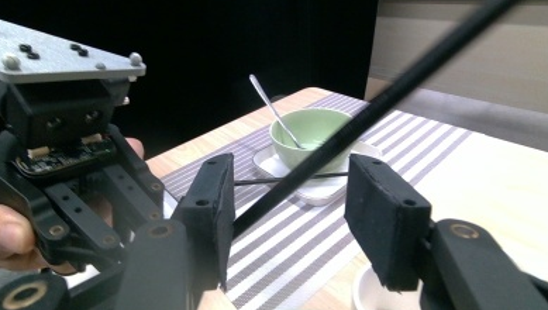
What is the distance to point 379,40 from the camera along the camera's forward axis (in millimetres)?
1746

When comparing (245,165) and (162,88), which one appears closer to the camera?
(245,165)

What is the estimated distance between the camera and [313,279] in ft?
0.999

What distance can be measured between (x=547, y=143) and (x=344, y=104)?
4.559ft

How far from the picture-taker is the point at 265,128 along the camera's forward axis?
582 mm

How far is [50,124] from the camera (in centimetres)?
14.2

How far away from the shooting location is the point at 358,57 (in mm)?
1376

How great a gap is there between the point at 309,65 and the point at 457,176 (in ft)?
2.868

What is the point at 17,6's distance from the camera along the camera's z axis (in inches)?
23.42

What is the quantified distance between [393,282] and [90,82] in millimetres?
161

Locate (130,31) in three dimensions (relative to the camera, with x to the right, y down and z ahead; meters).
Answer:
(-0.356, -0.306, 0.746)

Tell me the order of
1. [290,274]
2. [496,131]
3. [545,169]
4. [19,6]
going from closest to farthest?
[290,274]
[545,169]
[19,6]
[496,131]

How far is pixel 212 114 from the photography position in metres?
0.987

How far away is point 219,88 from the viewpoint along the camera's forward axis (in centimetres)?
96.9

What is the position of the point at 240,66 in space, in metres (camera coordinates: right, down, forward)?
(-0.110, -0.286, 0.993)

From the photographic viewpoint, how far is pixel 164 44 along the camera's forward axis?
0.813 m

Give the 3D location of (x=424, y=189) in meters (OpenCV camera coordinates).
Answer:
(0.193, 0.044, 0.397)

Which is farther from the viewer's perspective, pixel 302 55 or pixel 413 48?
pixel 413 48

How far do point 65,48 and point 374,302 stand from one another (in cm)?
28.3

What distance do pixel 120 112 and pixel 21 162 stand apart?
0.720m

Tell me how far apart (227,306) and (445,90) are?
1687mm

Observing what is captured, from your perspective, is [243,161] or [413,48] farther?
[413,48]

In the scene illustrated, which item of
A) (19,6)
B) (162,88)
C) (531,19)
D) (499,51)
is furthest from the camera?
(499,51)
